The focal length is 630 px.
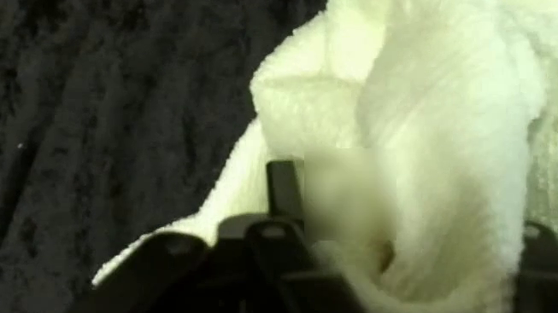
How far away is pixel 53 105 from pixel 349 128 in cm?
10.8

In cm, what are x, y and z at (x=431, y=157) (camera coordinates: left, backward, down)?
(-2.9, -12.2, 0.0)

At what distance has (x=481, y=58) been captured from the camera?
4.76 inches

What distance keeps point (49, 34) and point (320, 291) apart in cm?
13.7

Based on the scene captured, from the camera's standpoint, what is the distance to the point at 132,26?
0.631 feet

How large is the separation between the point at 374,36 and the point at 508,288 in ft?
0.21

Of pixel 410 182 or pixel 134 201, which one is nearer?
pixel 410 182

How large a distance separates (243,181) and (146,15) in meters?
0.07

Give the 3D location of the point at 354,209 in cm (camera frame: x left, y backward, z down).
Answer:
(-1.6, -13.7, 1.1)

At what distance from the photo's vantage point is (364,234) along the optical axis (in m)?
0.14

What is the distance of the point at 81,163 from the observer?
20.6 cm

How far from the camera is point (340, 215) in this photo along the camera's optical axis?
0.14 metres

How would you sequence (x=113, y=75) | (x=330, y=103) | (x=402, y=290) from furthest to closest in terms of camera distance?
(x=113, y=75)
(x=330, y=103)
(x=402, y=290)

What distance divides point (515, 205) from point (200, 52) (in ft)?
0.36

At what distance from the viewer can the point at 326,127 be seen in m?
0.15

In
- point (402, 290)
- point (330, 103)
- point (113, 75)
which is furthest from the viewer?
point (113, 75)

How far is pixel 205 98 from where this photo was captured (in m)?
0.20

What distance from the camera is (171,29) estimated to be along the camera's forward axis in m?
0.19

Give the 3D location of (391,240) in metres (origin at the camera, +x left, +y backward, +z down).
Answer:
(-0.023, -0.129, 0.017)

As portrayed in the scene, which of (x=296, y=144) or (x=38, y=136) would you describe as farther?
(x=38, y=136)

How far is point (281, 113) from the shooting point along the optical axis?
0.15 metres

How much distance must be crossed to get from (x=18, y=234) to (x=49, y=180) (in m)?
0.02
